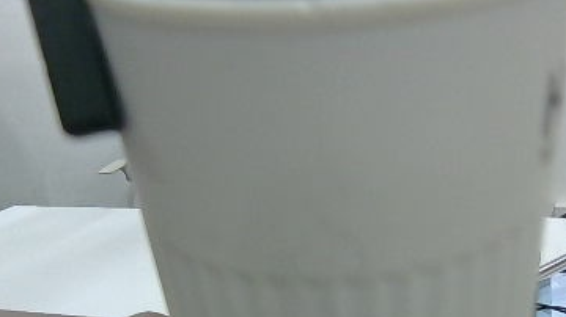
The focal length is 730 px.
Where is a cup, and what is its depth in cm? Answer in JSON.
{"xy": [337, 72], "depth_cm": 8.0}
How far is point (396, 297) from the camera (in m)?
0.10
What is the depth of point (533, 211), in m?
0.11
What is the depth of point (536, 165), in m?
0.11
